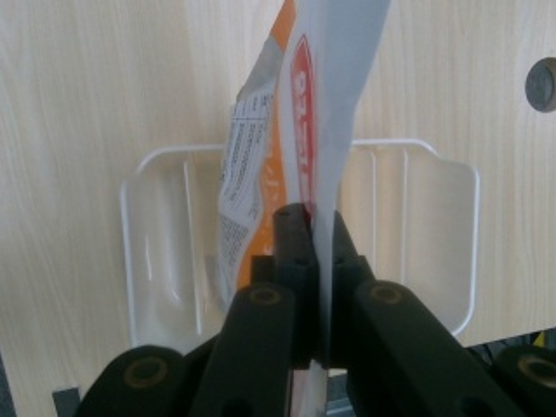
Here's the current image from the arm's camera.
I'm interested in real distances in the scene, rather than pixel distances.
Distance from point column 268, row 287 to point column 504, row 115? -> about 0.373 meters
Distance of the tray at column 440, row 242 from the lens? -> about 0.314 meters
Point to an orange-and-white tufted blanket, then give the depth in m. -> orange-and-white tufted blanket not visible
